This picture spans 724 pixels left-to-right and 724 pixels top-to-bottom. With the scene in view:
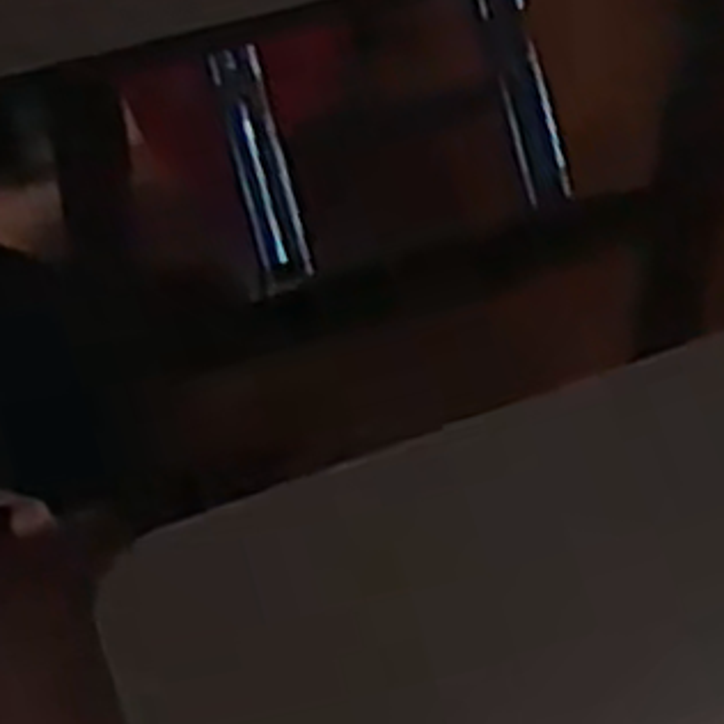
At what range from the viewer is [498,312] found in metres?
1.019

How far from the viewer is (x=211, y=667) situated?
0.546m

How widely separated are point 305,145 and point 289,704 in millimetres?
467

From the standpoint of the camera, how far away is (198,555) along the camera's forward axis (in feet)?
1.787

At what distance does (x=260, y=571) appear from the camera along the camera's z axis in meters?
0.555

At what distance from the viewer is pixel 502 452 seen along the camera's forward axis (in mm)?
564

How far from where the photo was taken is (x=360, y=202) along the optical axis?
981 millimetres

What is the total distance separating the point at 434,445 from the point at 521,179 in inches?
17.03

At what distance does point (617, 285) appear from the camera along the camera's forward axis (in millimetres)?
999

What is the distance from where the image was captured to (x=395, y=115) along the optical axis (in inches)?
37.33

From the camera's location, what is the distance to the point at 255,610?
0.555m

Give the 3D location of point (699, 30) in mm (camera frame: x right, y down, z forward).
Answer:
(195, -191, 931)

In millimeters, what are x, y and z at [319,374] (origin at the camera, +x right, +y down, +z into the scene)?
(-26, 7, 1039)

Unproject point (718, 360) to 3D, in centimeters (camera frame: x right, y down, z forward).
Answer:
(12.4, 0.0, 57.0)
